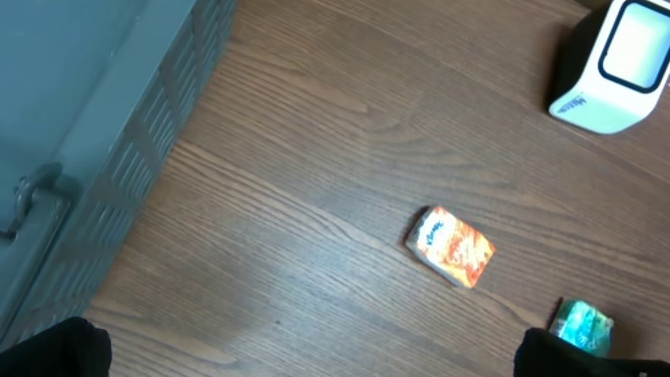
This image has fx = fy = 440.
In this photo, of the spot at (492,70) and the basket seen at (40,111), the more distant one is the spot at (492,70).
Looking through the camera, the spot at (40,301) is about 19.9 cm away.
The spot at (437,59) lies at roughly 49.3 cm from the camera.
